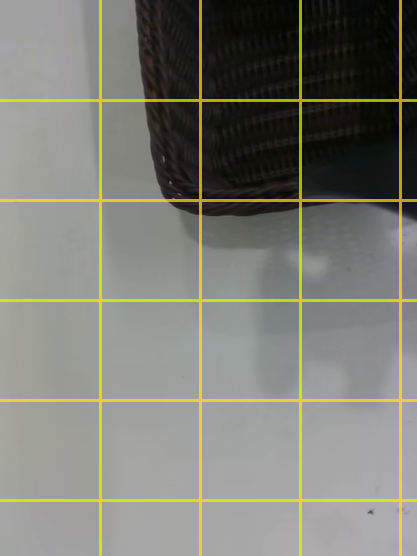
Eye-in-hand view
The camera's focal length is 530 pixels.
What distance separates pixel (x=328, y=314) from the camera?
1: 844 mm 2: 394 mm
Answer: 2
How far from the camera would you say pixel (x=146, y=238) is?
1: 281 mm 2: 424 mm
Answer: 2
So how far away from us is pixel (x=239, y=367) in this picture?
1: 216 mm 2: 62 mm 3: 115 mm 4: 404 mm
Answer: 4
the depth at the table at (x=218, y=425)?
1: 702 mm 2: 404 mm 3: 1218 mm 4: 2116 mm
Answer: 2
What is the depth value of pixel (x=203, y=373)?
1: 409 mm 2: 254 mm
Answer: 1
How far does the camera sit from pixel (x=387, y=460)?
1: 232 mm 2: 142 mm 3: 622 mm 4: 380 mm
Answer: 4
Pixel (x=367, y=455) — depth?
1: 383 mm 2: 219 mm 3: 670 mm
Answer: 1
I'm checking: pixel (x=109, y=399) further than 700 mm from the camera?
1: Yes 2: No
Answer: 2
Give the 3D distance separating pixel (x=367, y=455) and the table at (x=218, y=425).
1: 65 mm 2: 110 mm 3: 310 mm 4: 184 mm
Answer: 2
